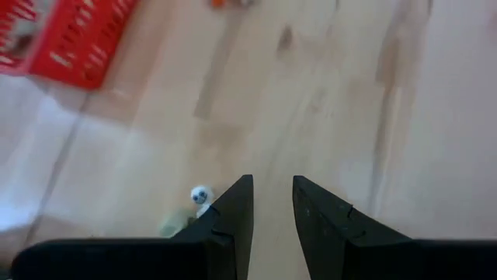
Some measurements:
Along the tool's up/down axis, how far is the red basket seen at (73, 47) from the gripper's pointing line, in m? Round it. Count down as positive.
-0.06

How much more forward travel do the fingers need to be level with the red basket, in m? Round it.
0.07

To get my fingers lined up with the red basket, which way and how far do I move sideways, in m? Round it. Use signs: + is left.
+0.12

